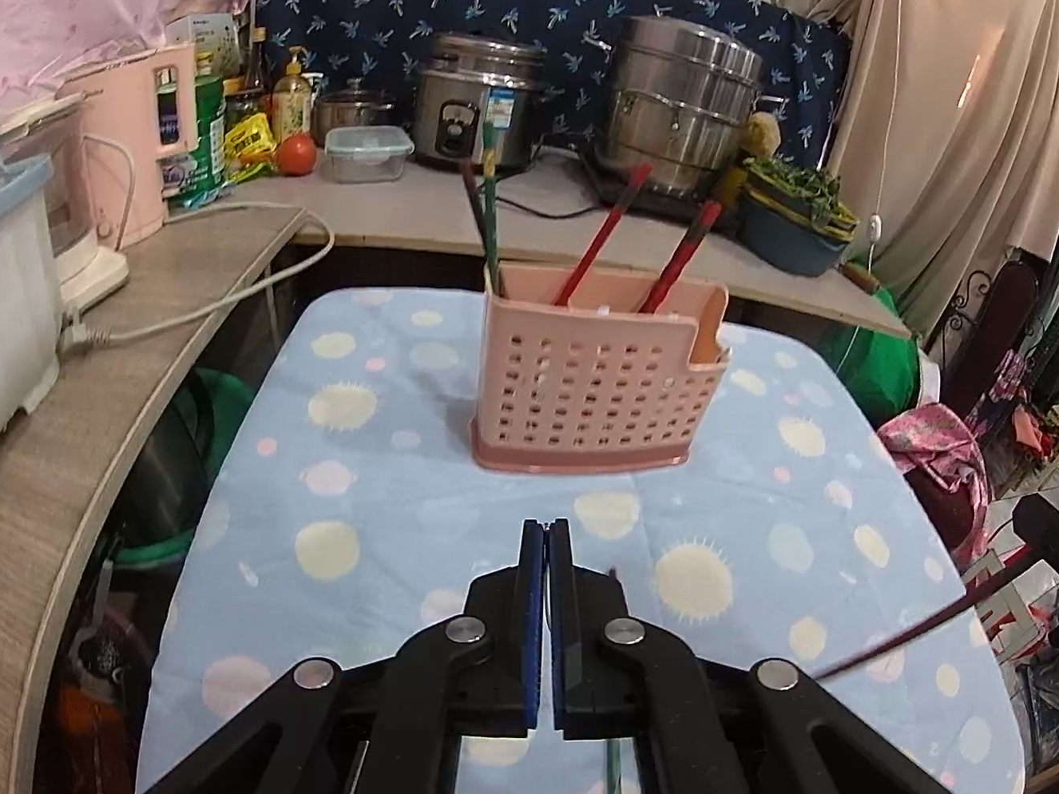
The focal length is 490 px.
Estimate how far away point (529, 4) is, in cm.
81.1
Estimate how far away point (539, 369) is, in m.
0.322
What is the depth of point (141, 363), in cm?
29.4
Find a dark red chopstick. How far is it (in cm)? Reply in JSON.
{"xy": [644, 169], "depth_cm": 30.8}
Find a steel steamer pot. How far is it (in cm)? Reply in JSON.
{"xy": [684, 86], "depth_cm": 65.9}
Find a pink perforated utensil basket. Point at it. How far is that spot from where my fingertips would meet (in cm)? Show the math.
Where the fingertips would meet: pixel (545, 532), depth ≈ 13.1 cm
Pink perforated utensil basket: pixel (582, 389), depth ≈ 33.6 cm
Ahead = object depth - fingertip depth = 33.6 - 13.1 = 20.5 cm
Right of the fingertips ≈ 2.5 cm
Down from the fingertips ≈ -4.5 cm
Straight-line distance = √(ahead² + right² + down²) = √(20.5² + 2.5² + (-4.5)²) = 21.1 cm
